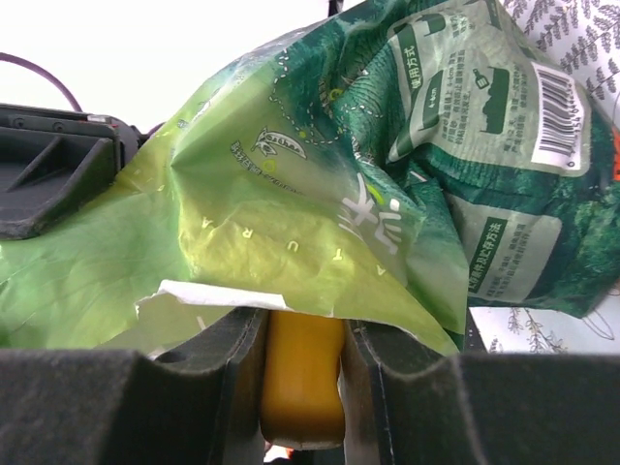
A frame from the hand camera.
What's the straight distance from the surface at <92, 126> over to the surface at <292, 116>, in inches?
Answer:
about 4.5 inches
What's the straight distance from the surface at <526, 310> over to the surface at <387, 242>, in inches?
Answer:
about 4.6 inches
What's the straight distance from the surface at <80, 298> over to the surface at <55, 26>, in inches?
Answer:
about 23.4 inches
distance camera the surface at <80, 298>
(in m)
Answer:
about 0.126 metres
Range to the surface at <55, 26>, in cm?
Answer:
about 53.6 centimetres
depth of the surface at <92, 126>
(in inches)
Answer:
about 7.5 inches
